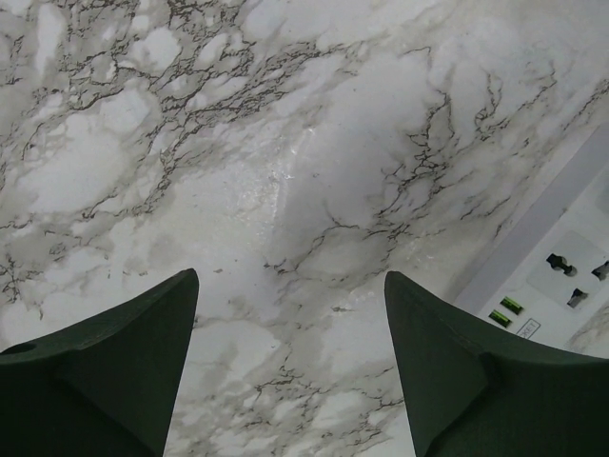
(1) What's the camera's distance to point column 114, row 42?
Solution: Approx. 0.222 m.
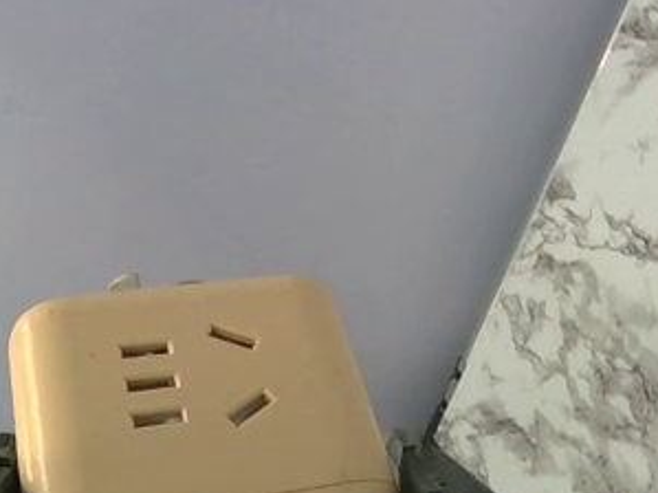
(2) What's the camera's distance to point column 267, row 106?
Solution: Approx. 0.668 m.
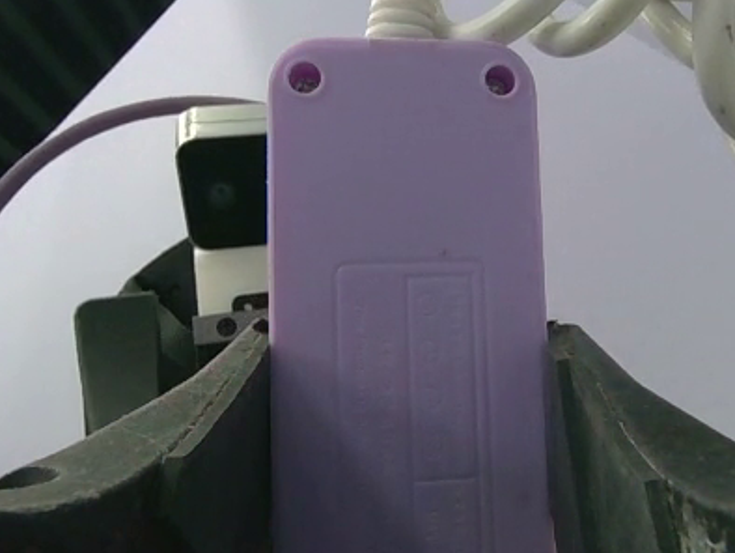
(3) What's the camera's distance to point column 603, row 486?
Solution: Approx. 0.094 m.
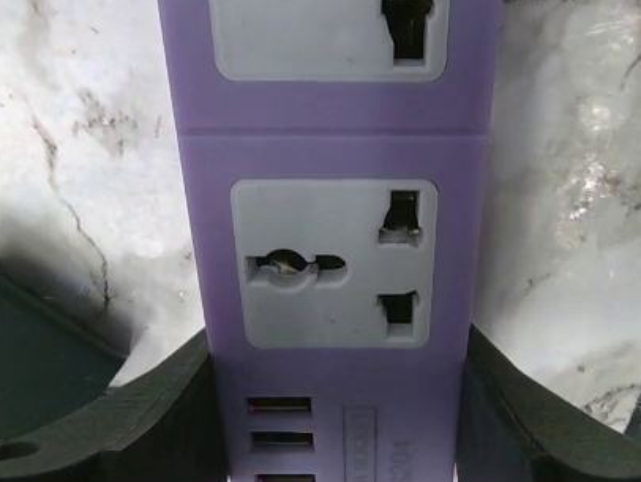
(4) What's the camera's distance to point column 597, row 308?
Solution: Approx. 0.146 m.
